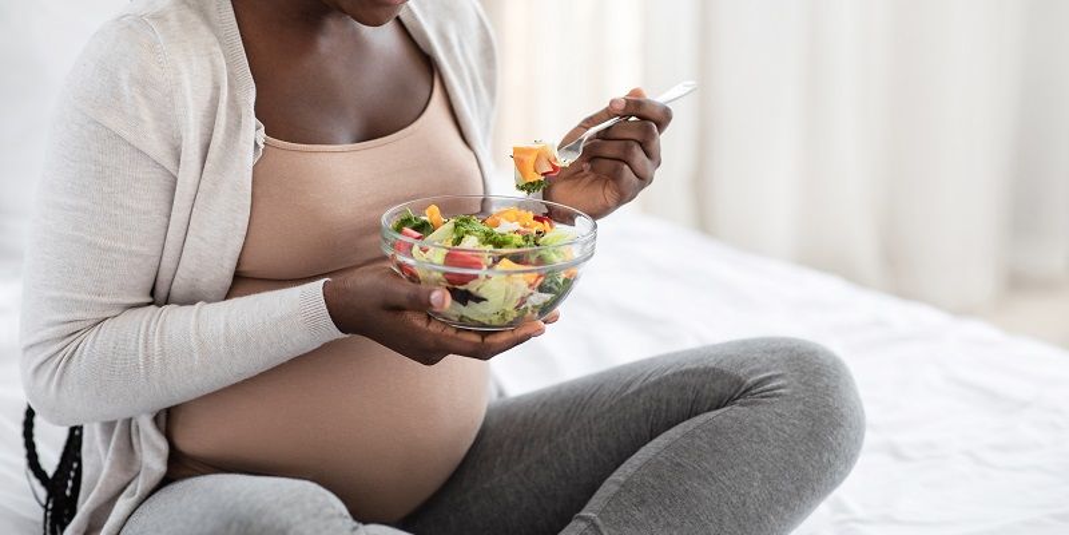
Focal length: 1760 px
Estimate the true distance between the metal fork at pixel (592, 131) and the clear salad bowl at pixel (489, 254).
approximately 28 cm
The length of the clear salad bowl at pixel (489, 254) is what?
approximately 17 cm
